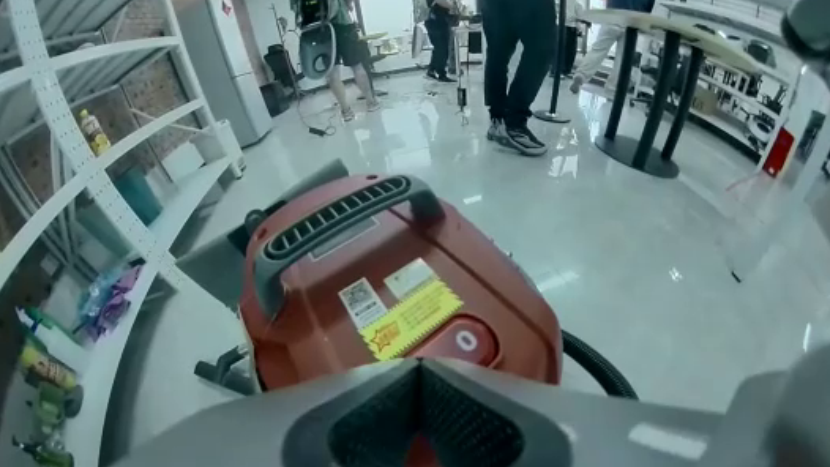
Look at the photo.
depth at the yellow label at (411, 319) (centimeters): 13.6
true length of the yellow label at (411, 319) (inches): 2.3
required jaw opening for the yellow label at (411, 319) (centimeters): 2.6
